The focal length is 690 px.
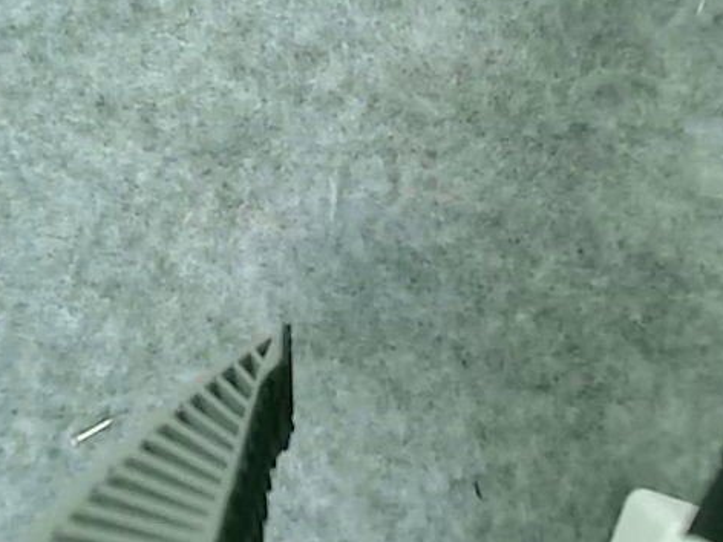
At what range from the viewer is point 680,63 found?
0.139 meters

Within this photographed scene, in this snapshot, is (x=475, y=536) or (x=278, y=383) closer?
(x=278, y=383)

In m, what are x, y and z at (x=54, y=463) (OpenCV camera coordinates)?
(-0.063, 0.039, 0.146)

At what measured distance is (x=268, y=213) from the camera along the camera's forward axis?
14.0 centimetres

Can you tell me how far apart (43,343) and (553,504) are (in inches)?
4.36

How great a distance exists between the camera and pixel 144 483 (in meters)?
0.081

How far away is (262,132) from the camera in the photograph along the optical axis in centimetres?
13.8

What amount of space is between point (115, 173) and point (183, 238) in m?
0.018

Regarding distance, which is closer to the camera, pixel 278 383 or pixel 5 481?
pixel 278 383

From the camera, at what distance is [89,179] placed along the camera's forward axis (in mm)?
137

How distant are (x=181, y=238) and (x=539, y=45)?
0.269 ft

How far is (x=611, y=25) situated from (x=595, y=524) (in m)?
0.104

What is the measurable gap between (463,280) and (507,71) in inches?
1.71

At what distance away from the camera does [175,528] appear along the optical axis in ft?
0.251

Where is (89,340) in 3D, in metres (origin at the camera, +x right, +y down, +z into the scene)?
(-0.055, 0.014, 0.142)

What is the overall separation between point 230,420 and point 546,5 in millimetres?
102

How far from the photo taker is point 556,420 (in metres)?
0.147

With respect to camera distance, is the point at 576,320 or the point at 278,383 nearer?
the point at 278,383

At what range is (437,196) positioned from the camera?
14.1 cm

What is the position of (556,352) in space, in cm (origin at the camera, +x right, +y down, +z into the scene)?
(4.0, 1.7, 14.5)

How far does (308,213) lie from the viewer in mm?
140
